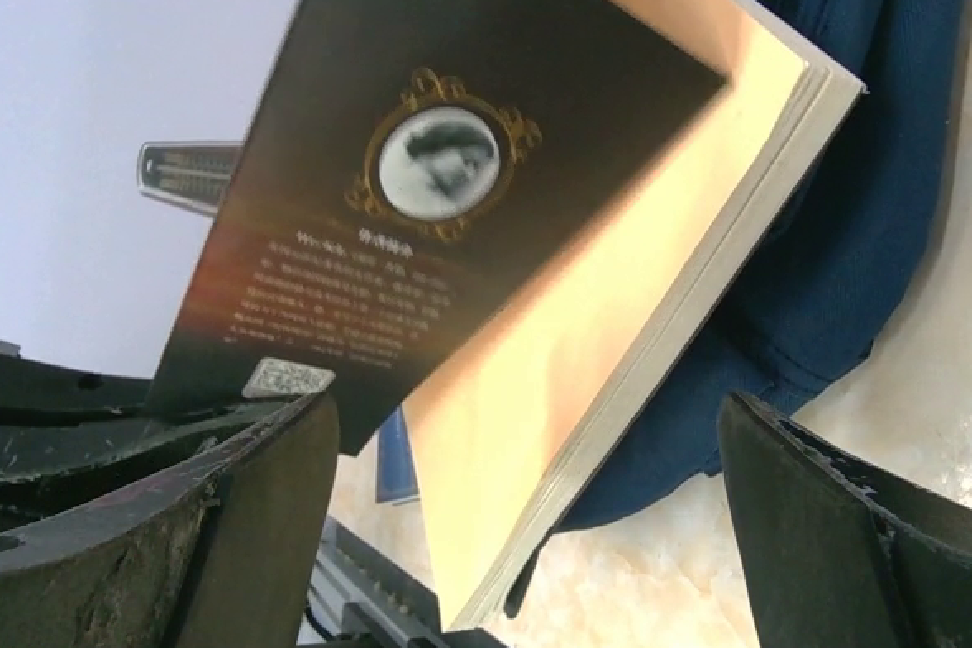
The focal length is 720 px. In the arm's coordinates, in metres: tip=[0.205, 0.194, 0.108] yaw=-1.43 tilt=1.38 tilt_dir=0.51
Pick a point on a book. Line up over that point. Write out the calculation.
Book: at (508, 171)
Where the gripper would land: (858, 432)
Error right in the picture ≈ -0.010 m
Error up in the picture ≈ 0.058 m
Picture right, in the arm's axes = (cos(yaw), sin(yaw)) = (cos(-1.43), sin(-1.43)) = (0.140, -0.990)
Picture up, in the arm's axes = (-sin(yaw), cos(yaw)) = (0.990, 0.140)
Move = error right * picture right + error up * picture up = -0.010 * (0.140, -0.990) + 0.058 * (0.990, 0.140) = (0.056, 0.018) m
Goal = tip + move = (0.205, 0.194) + (0.056, 0.018) = (0.261, 0.212) m
Length of the move = sqrt(0.056^2 + 0.018^2) = 0.059 m
Lined up already (within 0.02 m)? 0.059 >= 0.02, so no
